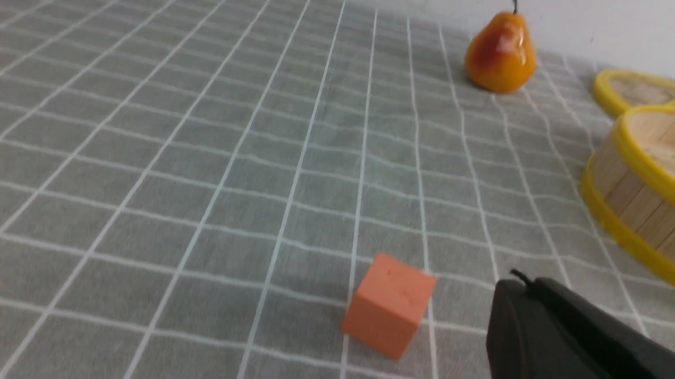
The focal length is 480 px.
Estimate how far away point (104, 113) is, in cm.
36.9
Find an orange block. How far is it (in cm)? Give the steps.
Position in the image: (390, 306)
Edges: (369, 346), (409, 265)
Size in the image = sqrt((409 - 369)^2 + (346 - 265)^2) = 90 px
Real size: about 4.9 cm
Depth = focal length * real size / size in the image = 480 * 4.9 / 90 = 26.1 cm
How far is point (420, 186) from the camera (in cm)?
39.6
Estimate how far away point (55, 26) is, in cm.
46.0
